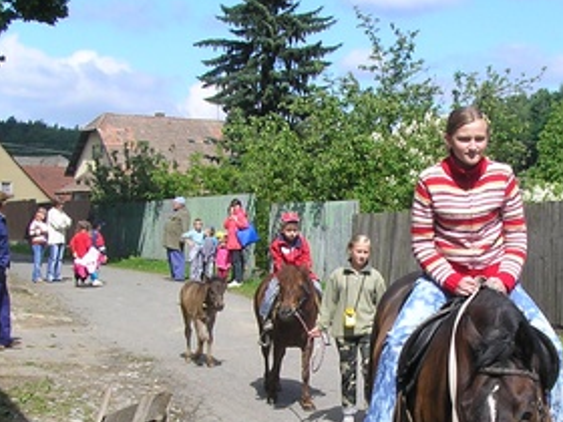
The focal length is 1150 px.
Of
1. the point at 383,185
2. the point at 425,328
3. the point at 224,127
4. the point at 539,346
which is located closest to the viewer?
the point at 539,346

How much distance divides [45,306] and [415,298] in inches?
672

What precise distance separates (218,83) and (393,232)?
29.2 metres

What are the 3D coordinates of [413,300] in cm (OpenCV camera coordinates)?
(77, 53, 671)

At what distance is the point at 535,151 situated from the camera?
65.2 metres

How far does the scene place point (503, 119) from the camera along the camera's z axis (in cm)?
2876

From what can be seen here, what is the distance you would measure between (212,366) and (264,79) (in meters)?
35.3

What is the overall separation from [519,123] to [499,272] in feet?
78.4

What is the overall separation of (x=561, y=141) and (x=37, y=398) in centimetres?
4581

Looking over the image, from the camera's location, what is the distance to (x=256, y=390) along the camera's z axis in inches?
563

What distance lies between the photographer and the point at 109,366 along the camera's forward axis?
15423mm

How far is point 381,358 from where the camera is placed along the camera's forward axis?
6.74 meters

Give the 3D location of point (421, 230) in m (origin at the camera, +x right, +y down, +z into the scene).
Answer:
(0.82, 0.11, 6.70)

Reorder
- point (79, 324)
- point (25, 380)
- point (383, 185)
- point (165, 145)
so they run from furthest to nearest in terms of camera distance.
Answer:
point (165, 145), point (383, 185), point (79, 324), point (25, 380)

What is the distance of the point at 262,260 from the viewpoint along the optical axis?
31.3 meters

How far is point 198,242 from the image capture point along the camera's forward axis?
2932 centimetres

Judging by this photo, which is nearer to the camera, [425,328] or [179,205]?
[425,328]

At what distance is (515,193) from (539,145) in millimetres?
52202

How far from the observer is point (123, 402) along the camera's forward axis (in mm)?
13263

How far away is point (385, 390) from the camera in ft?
21.4

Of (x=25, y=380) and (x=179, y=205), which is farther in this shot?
(x=179, y=205)

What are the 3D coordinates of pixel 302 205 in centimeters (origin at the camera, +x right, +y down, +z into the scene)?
(54, -12, 2887)
